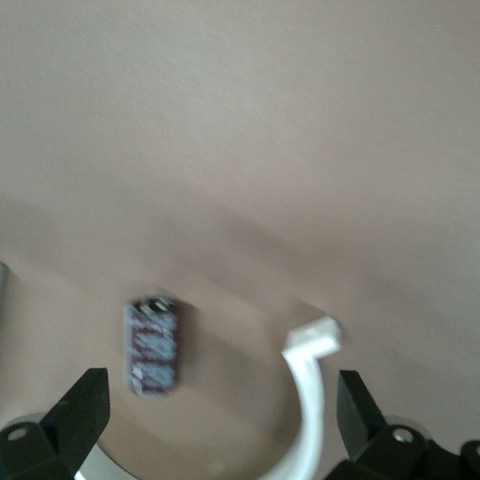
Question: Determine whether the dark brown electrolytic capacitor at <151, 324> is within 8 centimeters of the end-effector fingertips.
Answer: yes

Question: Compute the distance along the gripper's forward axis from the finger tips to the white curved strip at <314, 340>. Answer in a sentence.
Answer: Along where the gripper points, the separation between its tips and the white curved strip at <314, 340> is 2.2 centimeters.

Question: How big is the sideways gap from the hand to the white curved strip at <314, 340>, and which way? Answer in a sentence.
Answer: Relative to the jaws, the side-to-side position of the white curved strip at <314, 340> is 4.2 centimeters right.

